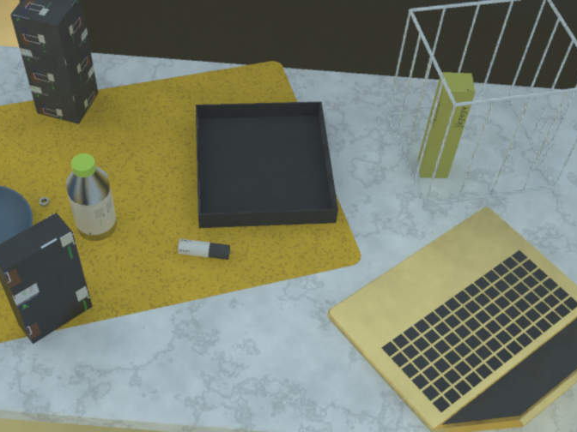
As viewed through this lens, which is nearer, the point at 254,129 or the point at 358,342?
the point at 358,342

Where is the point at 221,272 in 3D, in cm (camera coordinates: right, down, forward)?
(-9.3, 7.8, 113.2)

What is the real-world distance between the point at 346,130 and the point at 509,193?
27.0cm

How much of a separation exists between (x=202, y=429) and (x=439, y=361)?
31.2 centimetres

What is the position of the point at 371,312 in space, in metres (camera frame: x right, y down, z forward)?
(0.110, 0.129, 1.093)

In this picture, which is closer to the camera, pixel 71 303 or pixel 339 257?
pixel 71 303

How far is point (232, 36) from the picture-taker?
1555 millimetres

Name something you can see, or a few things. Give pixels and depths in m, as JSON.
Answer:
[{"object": "tray", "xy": [264, 165], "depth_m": 1.249}, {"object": "laptop", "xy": [485, 327], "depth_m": 1.088}, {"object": "box", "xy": [42, 277], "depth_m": 0.970}]

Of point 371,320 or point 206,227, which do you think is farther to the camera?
point 206,227

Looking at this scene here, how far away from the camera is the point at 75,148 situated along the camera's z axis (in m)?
1.25

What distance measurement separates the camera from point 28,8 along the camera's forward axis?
3.759 feet

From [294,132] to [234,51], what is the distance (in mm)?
364

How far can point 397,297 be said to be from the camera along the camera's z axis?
43.71 inches

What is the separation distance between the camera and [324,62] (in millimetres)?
1593

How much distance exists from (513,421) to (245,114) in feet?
2.18

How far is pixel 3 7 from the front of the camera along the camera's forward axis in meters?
2.37

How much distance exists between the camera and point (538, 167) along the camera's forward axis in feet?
4.21

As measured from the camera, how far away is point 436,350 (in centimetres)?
106.4
